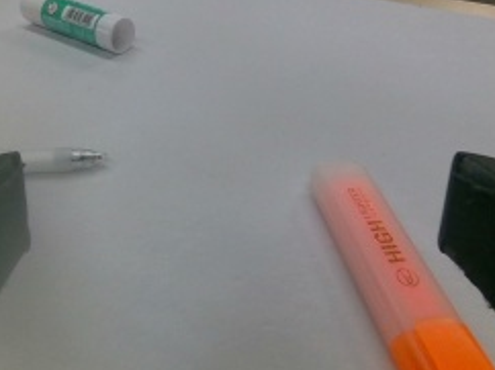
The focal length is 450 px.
In pixel coordinates where y counts downward from the top row, which of the glue stick at 76,19 or the highlighter at 385,252 has the larger y value? Answer: The highlighter.
Suppose you skip the glue stick at 76,19 except when it is farther from the camera than the highlighter at 385,252. Do you skip the glue stick at 76,19? Answer: No.
A horizontal scan of the image sees the glue stick at 76,19 before the highlighter at 385,252. At which edge, right or left, does the scan finish? Answer: Right.
After a 90-degree clockwise rotation of the image, is the glue stick at 76,19 positioned below or above the highlighter at 385,252? Answer: Above.
If someone said the glue stick at 76,19 is nearer the camera than the highlighter at 385,252, would they be wrong or right? Answer: Wrong.
